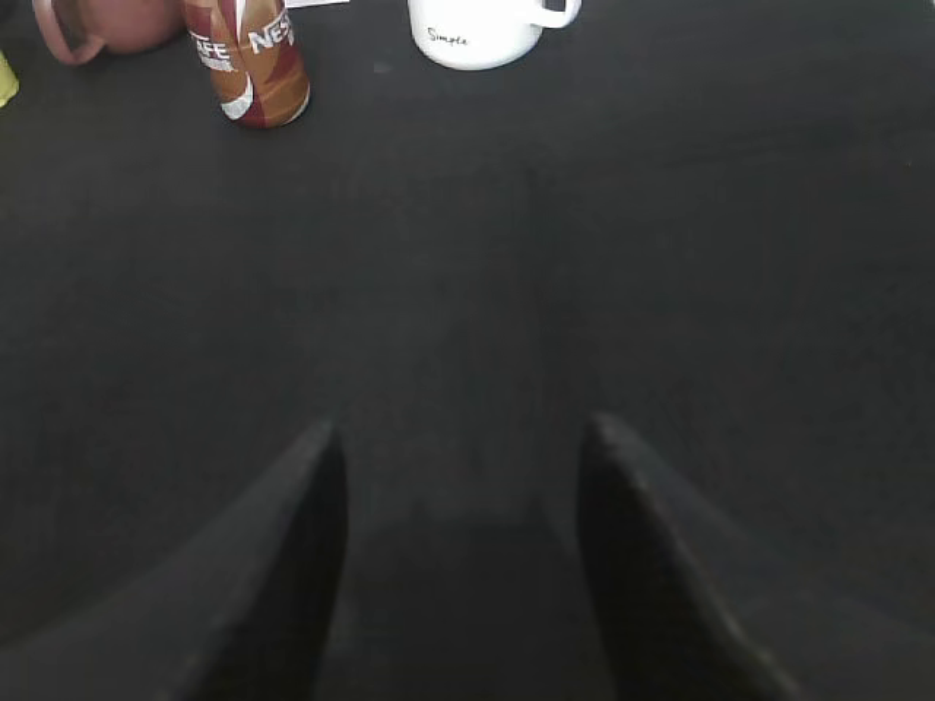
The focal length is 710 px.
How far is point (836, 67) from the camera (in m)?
0.402
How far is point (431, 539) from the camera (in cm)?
26.5
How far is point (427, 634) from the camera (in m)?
0.246
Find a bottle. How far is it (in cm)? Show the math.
Position in the image: (244, 37)
Endpoints: (210, 70), (294, 39)
Span in the image = sqrt((294 - 210)^2 + (70 - 39)^2) = 90 px
Physical span ≈ 4.8 cm
Depth = focal length * physical span / span in the image = 710 * 4.8 / 90 = 37.9 cm
